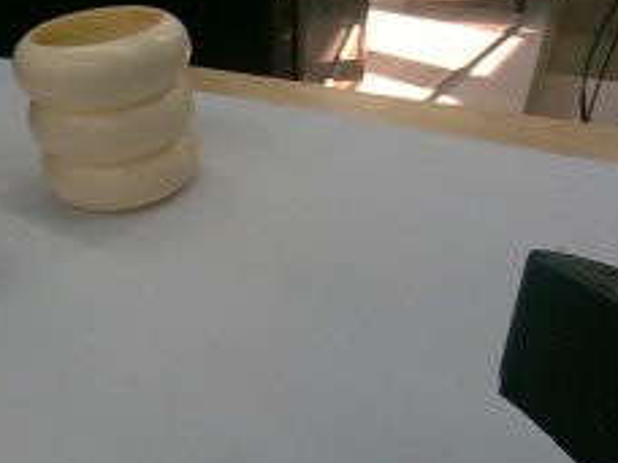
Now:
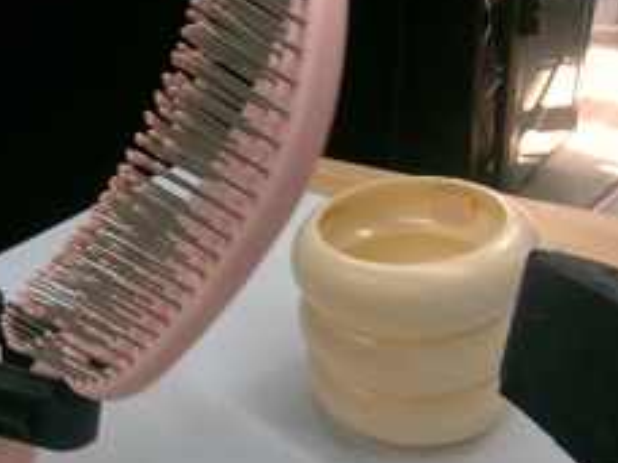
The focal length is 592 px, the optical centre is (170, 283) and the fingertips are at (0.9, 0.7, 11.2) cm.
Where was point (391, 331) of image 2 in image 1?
[83, 104]
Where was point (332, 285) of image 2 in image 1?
[38, 73]
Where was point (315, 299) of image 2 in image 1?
[33, 93]
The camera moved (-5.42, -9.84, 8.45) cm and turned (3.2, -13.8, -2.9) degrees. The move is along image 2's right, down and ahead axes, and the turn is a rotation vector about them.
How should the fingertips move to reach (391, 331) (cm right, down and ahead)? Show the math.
Same point in image 1: (83, 104)
Lens distortion: small
Without the rotation = (83, 104) rotated by (-3.2, 13.8, 2.9) degrees = (235, 140)
Disparity in y = 140 - 331 = -191 px
Pixels from centre = 140 - 283 = -143 px
Depth = (focal length * move down - pixels from centre * move ahead) / disparity = (592 * (-9.84) - (-143) * 8.45) / (-191) = (-5825.28 - (-1208.35)) / (-191) = -4616.93 / (-191) = 24.2 cm
Right of the camera = (x - centre x) * depth / focal length = (391 - 170) * 24.2 / 592 = 9.0 cm
Down from the camera = (y - centre y) * depth / focal length = (331 - 283) * 24.2 / 592 = 2.0 cm
Offset = (right, down, depth) - fingertips = (9.0, 2.0, 24.2) - (0.9, 0.7, 11.2) = (8.1, 1.3, 13.0) cm
Would closing now pinch that exact spot? no
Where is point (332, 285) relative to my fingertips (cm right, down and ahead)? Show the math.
Same point in image 1: (38, 73)
Lens distortion: small
Without the rotation = (38, 73) rotated by (-3.2, 13.8, 2.9) degrees = (193, 111)
Disparity in y = 111 - 285 = -174 px
Pixels from centre = 111 - 283 = -172 px
Depth = (focal length * move down - pixels from centre * move ahead) / disparity = (592 * (-9.84) - (-172) * 8.45) / (-174) = (-5825.28 - (-1453.4)) / (-174) = -4371.88 / (-174) = 25.1 cm
Right of the camera = (x - centre x) * depth / focal length = (332 - 170) * 25.1 / 592 = 6.9 cm
Down from the camera = (y - centre y) * depth / focal length = (285 - 283) * 25.1 / 592 = 0.1 cm
Offset = (right, down, depth) - fingertips = (6.9, 0.1, 25.1) - (0.9, 0.7, 11.2) = (6.0, -0.6, 13.9) cm
Would closing now pinch that exact spot? no
